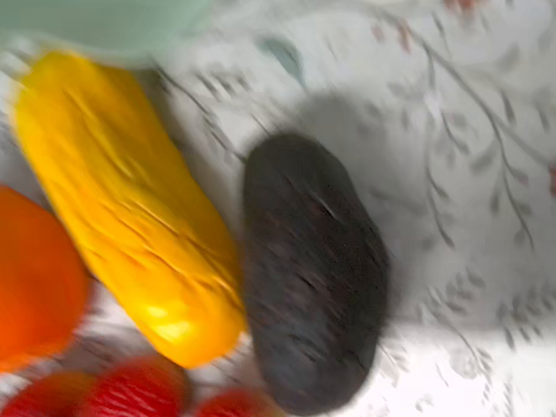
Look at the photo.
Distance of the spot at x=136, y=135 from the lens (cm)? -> Roughly 18.3 centimeters from the viewpoint.
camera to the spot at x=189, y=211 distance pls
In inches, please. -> The camera is 6.9 inches from the spot at x=189, y=211.
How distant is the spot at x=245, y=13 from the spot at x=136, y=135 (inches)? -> Just about 2.5 inches.
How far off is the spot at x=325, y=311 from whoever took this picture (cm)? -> I'd say 13.2 centimeters.
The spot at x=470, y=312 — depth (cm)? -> 15.7 centimeters, roughly.
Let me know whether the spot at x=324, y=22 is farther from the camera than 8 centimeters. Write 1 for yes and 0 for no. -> 1
